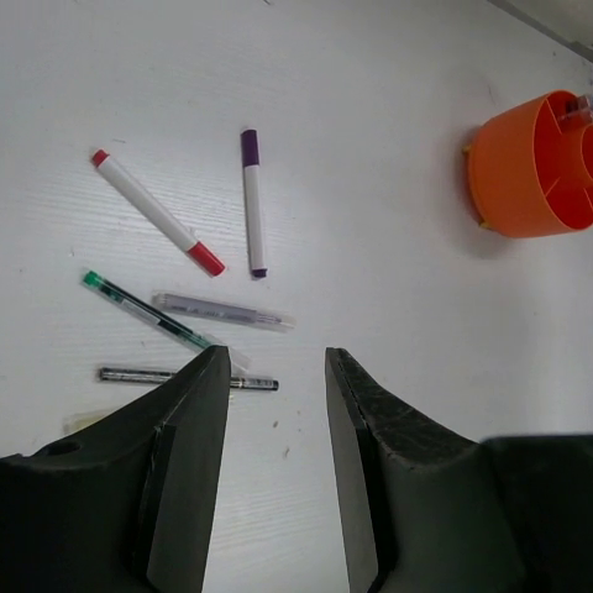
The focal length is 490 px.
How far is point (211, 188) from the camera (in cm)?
38.4
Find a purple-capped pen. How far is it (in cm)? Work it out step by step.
Pixel: (248, 136)
Endpoints: (248, 130), (258, 278)
Span in pixels = sqrt((258 - 248)^2 + (278 - 130)^2) = 148 px
True span ≈ 12.2 cm
Distance from the camera = focal length * true span / span in pixels = 490 * 12.2 / 148 = 40.4 cm
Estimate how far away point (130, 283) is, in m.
0.35
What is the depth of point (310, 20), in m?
0.44
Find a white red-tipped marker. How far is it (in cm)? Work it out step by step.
Pixel: (116, 176)
Endpoints: (95, 154), (219, 273)
Span in pixels = sqrt((219 - 95)^2 + (273 - 154)^2) = 172 px
True span ≈ 12.1 cm
Distance from the camera = focal length * true span / span in pixels = 490 * 12.1 / 172 = 34.5 cm
